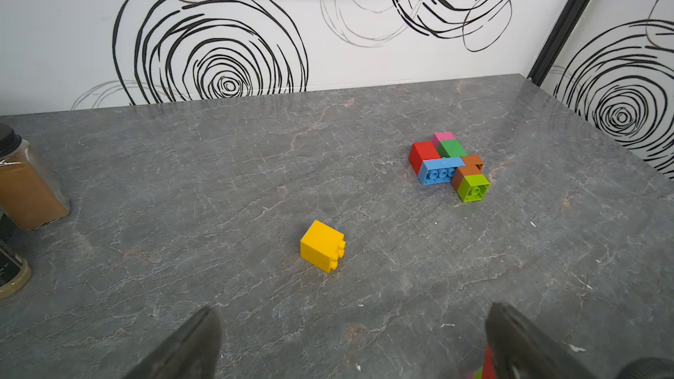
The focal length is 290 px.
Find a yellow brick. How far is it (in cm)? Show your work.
Location: (323, 240)
Endpoints: (303, 235), (341, 257)
Size in pixels = sqrt((341 - 303)^2 + (257 - 235)^2) = 44 px
Real size: about 4.7 cm
Distance = focal length * real size / size in pixels = 290 * 4.7 / 44 = 31.0 cm
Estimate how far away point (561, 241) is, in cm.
39.5
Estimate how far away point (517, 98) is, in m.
0.674
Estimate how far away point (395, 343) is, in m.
0.284
